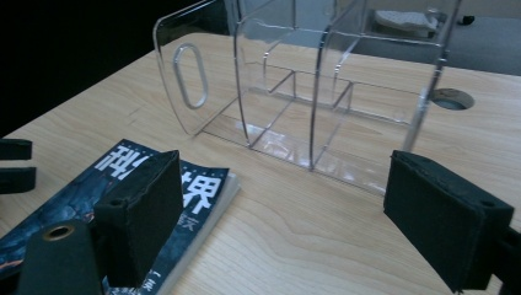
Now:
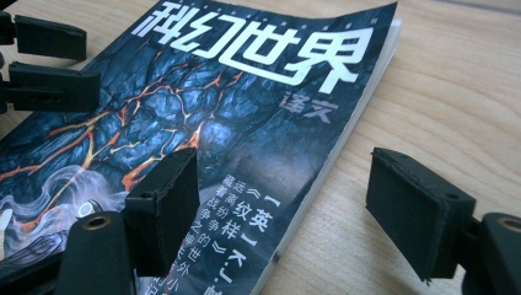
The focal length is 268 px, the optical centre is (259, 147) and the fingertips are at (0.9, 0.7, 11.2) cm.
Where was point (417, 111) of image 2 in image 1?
[243, 221]
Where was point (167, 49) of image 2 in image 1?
[116, 180]
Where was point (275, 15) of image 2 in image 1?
[181, 161]
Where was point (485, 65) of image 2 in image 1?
[280, 195]
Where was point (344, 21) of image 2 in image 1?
[212, 171]
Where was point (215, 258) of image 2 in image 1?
out of view
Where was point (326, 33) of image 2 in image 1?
[203, 177]
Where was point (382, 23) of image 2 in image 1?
[223, 177]
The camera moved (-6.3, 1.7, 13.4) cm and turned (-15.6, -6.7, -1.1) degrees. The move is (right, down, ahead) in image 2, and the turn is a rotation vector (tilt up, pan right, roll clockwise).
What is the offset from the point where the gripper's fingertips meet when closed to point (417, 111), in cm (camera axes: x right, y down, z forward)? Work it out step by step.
Same point in image 1: (243, 221)
Lens distortion: small
With the camera's turn undone = (243, 221) rotated by (15.6, 6.7, 1.1) degrees = (274, 146)
Shift in x = 274 - 417 = -143 px
Pixels from centre = 274 - 259 = 15 px
Depth = (focal length * move right - pixels from centre * move ahead) / shift = (268 * (-6.3) - 15 * 13.4) / (-143) = (-1688.4 - 201) / (-143) = -1889.4 / (-143) = 13.2 cm
Right of the camera = (x - centre x) * depth / focal length = (417 - 259) * 13.2 / 268 = 7.8 cm
Down from the camera = (y - centre y) * depth / focal length = (111 - 147) * 13.2 / 268 = -1.8 cm
From the fingertips = (right, down, depth) - fingertips = (7.8, -1.8, 13.2) - (0.9, 0.7, 11.2) = (6.9, -2.5, 2.0) cm
Between the fingers? no
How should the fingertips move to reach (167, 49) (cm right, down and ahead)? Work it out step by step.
Same point in image 1: (116, 180)
Lens distortion: small
With the camera's turn undone = (116, 180) rotated by (15.6, 6.7, 1.1) degrees = (154, 104)
Shift in y = 104 - 49 = 55 px
Pixels from centre = 104 - 147 = -43 px
Depth = (focal length * move down - pixels from centre * move ahead) / shift = (268 * 1.7 - (-43) * 13.4) / 55 = (455.6 - (-576.2)) / 55 = 1031.8 / 55 = 18.8 cm
Right of the camera = (x - centre x) * depth / focal length = (167 - 259) * 18.8 / 268 = -6.5 cm
Down from the camera = (y - centre y) * depth / focal length = (49 - 147) * 18.8 / 268 = -6.9 cm
From the fingertips = (right, down, depth) - fingertips = (-6.5, -6.9, 18.8) - (0.9, 0.7, 11.2) = (-7.4, -7.6, 7.6) cm
Between the fingers? no
